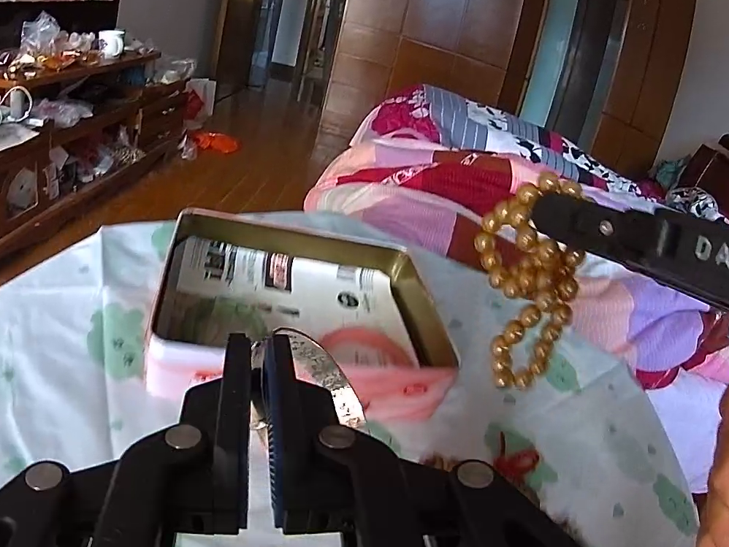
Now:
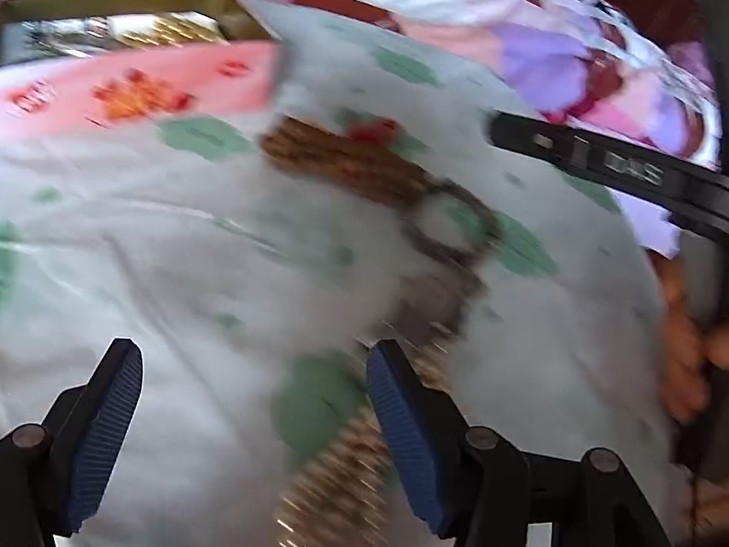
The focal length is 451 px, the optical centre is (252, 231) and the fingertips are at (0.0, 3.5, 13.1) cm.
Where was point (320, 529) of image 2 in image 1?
out of view
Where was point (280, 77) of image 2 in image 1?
[449, 386]
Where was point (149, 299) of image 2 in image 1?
out of view
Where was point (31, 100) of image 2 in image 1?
[214, 378]
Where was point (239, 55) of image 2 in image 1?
[424, 378]
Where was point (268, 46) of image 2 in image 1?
[451, 371]
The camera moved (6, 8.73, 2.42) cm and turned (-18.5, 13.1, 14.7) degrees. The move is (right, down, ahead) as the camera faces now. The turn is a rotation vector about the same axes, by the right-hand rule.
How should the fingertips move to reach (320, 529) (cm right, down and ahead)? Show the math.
Same point in image 1: out of view, so can't triangulate
Estimated depth ≈ 11.5 cm
Right of the camera ≈ 2.1 cm
Down from the camera ≈ 9.1 cm
From the fingertips = (right, down, depth) - fingertips = (2.1, 9.1, 11.5) - (0.0, 3.5, 13.1) = (2.1, 5.6, -1.6) cm
If I closed now, would that point be between the fingertips? no
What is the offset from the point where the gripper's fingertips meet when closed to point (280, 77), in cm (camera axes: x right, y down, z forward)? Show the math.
Same point in image 1: (449, 386)
Lens distortion: too large to triangulate
Estimated depth ≈ 32.4 cm
Right of the camera ≈ 2.1 cm
Down from the camera ≈ -11.6 cm
From the fingertips = (right, down, depth) - fingertips = (2.1, -11.6, 32.4) - (0.0, 3.5, 13.1) = (2.1, -15.1, 19.3) cm
If I closed now, would that point be between the fingertips? no
